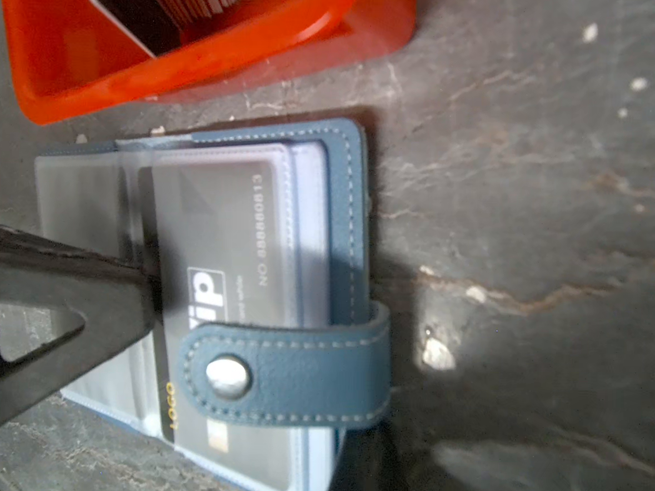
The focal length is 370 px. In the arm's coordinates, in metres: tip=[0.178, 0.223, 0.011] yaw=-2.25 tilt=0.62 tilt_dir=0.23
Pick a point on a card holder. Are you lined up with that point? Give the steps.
Card holder: pixel (349, 215)
Spot straight below the gripper: (373, 429)
Error right in the image ≈ -0.002 m
Error up in the image ≈ 0.054 m
Image right, in the arm's axes = (cos(yaw), sin(yaw)) = (cos(-2.25), sin(-2.25)) = (-0.628, -0.778)
Image up, in the arm's axes = (-sin(yaw), cos(yaw)) = (0.778, -0.628)
Move = error right × image right + error up × image up = -0.002 × (-0.628, -0.778) + 0.054 × (0.778, -0.628) = (0.043, -0.032) m
Goal = tip + move = (0.178, 0.223) + (0.043, -0.032) = (0.221, 0.191) m
Length of the move = √(0.043² + (-0.032)²) = 0.054 m
Lined up (within 0.02 m)? 0.054 ≥ 0.02, so no
